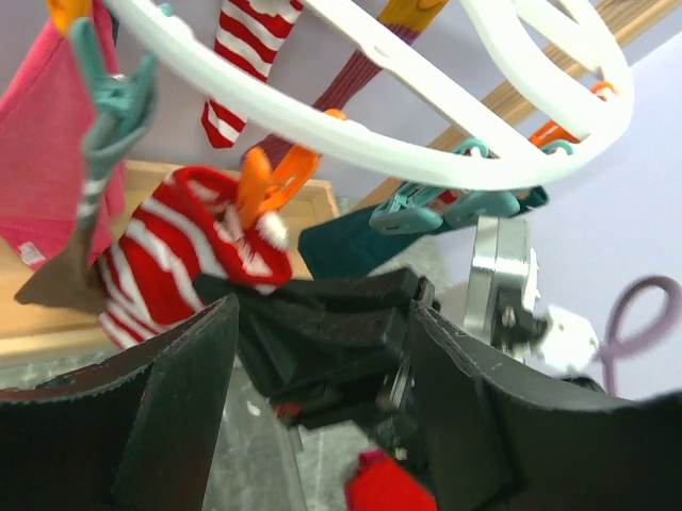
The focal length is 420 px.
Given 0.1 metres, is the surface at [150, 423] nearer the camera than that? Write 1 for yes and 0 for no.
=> 1
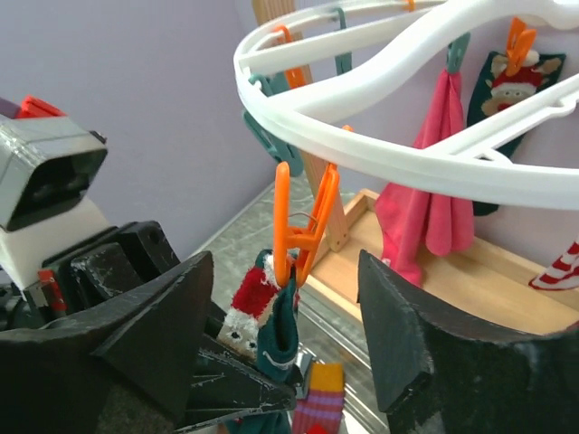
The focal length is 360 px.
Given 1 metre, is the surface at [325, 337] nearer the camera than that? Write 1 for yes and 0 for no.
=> 1
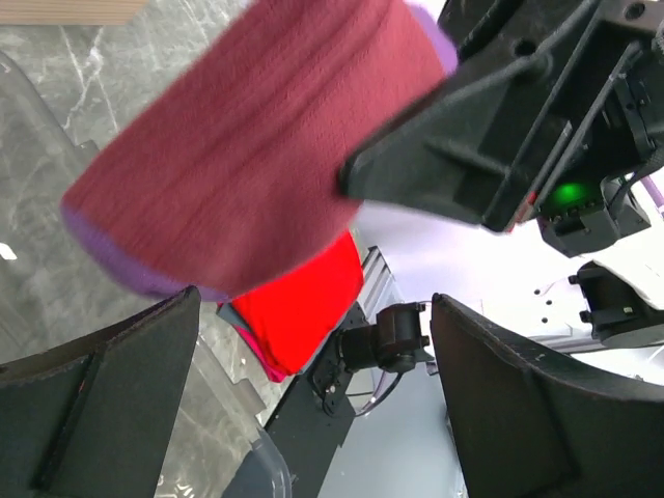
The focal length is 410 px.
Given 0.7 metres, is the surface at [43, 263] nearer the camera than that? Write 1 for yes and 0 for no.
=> 1
